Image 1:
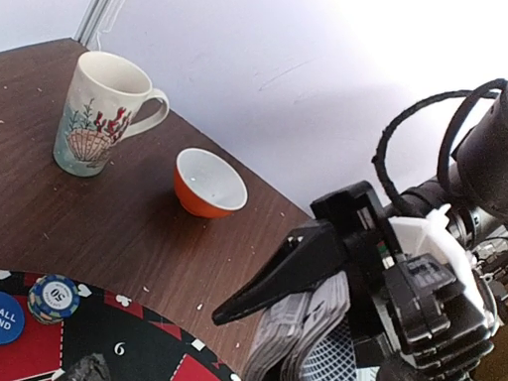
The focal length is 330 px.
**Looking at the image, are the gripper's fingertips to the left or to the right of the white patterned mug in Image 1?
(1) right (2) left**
(1)

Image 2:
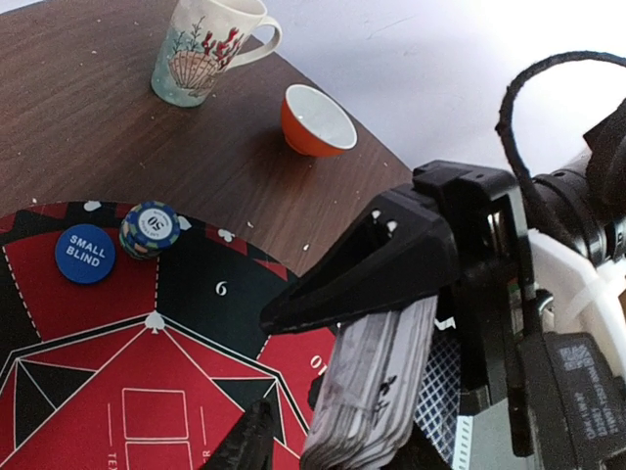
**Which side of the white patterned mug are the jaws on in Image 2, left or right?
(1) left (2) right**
(2)

